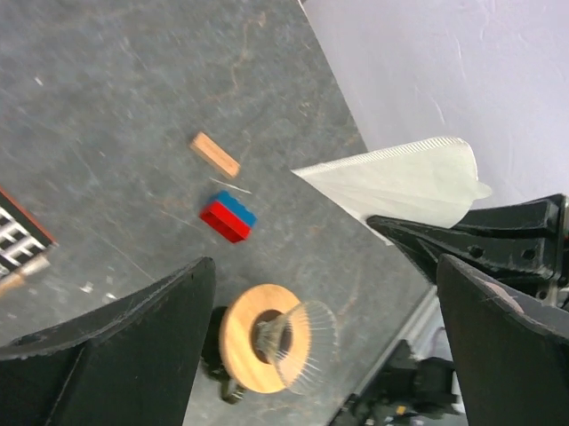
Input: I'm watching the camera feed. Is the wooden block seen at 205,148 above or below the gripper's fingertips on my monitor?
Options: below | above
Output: above
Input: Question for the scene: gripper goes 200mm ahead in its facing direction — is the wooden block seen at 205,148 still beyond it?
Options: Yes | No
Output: Yes
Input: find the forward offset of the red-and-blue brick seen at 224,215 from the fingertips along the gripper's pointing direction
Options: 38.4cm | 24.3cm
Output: 24.3cm
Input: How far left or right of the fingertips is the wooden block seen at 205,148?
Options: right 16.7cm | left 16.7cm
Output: left 16.7cm
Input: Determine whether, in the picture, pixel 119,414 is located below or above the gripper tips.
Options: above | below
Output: below
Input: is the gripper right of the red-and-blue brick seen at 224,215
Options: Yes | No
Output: Yes
